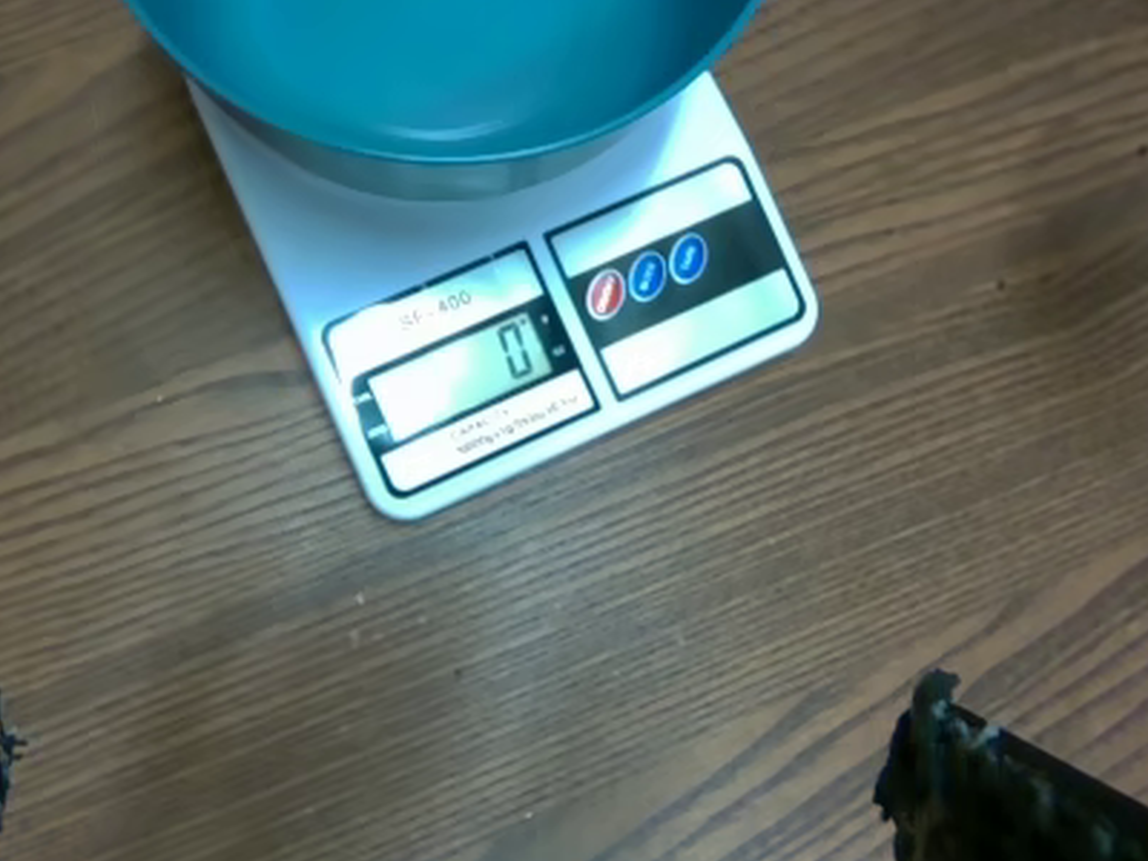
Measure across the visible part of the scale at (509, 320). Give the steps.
Actual span ~ 15.1 cm
Opposite edges: (288, 312), (733, 118)
Span in the image = sqrt((733 - 288)**2 + (312 - 118)**2) = 485 px
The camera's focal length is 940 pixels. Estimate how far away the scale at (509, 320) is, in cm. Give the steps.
Distance from the camera = focal length * actual span / span in the image = 940 * 15.1 / 485 = 29.3 cm
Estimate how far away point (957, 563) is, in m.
0.293
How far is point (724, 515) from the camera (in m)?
0.292
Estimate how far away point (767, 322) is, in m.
0.288
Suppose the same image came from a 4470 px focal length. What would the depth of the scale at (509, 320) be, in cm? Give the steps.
Distance from the camera = focal length * actual span / span in the image = 4470 * 15.1 / 485 = 139.2 cm
